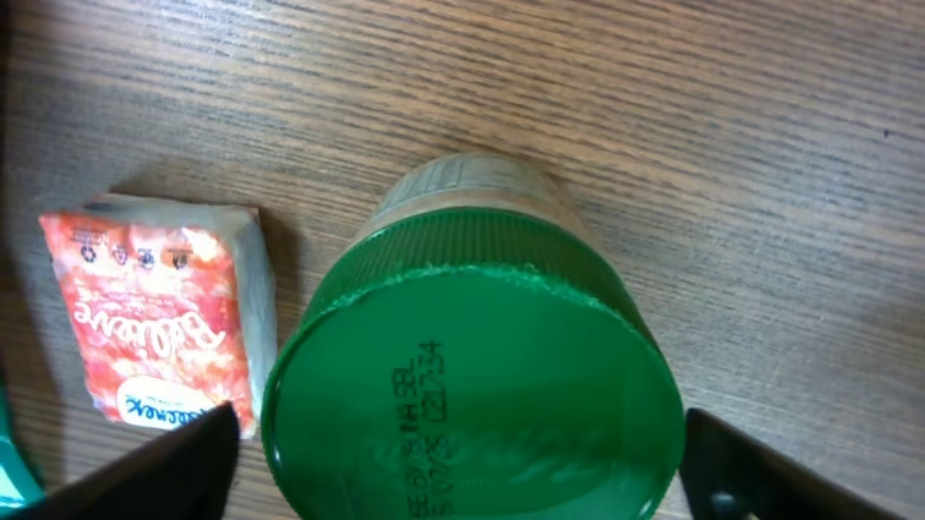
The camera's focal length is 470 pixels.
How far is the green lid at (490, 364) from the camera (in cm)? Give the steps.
Real size ≈ 5.6 cm
Opposite edges: (276, 364), (665, 364)
Size in pixels = 665 - 276 = 389 px
Distance from the camera = focal length × real size / size in pixels = 470 × 5.6 / 389 = 6.8 cm
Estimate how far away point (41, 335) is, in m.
0.172
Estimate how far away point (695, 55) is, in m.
0.126
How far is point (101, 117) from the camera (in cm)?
14.0
